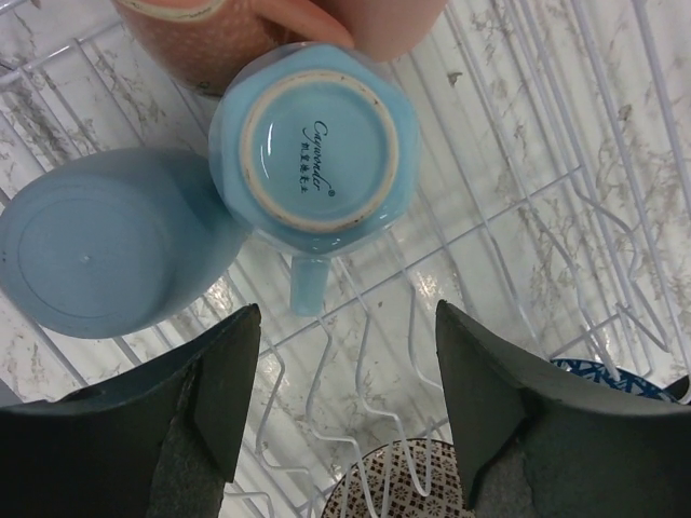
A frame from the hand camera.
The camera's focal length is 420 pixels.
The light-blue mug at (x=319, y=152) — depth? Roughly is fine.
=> Roughly 13cm.
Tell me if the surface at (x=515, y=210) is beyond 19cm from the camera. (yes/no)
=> Yes.
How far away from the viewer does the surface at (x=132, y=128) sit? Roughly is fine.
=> Roughly 23cm.
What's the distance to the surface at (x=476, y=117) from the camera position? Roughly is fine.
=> Roughly 27cm.
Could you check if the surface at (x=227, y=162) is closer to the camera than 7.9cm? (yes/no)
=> No.
